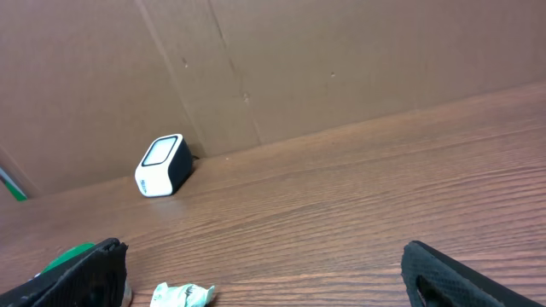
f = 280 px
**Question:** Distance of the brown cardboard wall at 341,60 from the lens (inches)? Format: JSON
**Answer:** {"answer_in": 21.5}

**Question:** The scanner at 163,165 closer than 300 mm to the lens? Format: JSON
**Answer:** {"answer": false}

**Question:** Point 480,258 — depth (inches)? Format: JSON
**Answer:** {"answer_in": 10.1}

